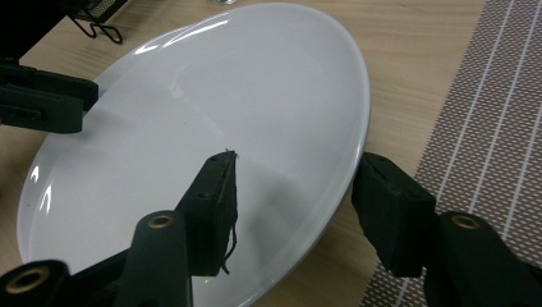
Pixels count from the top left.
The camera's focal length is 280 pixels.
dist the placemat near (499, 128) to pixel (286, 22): 12.7 cm
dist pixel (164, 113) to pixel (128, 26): 18.9 cm
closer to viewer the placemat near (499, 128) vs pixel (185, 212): Pixel (185, 212)
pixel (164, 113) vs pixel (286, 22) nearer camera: Pixel (286, 22)
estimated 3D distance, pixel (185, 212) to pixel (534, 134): 15.2 cm
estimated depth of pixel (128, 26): 31.8 cm
